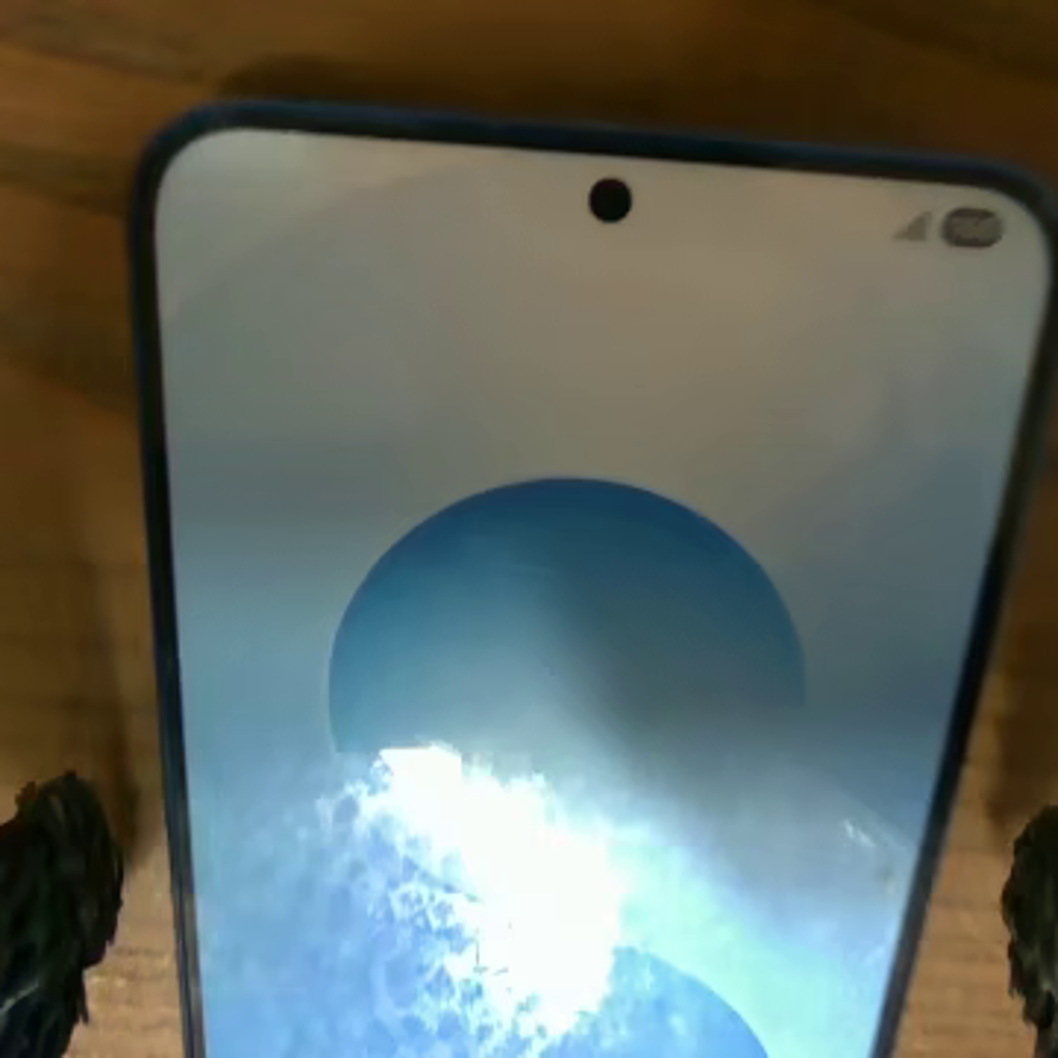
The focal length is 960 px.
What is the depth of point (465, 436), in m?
0.083
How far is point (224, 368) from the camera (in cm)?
8.0
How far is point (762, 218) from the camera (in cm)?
7.9
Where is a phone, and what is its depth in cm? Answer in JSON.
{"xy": [598, 386], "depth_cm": 8.2}
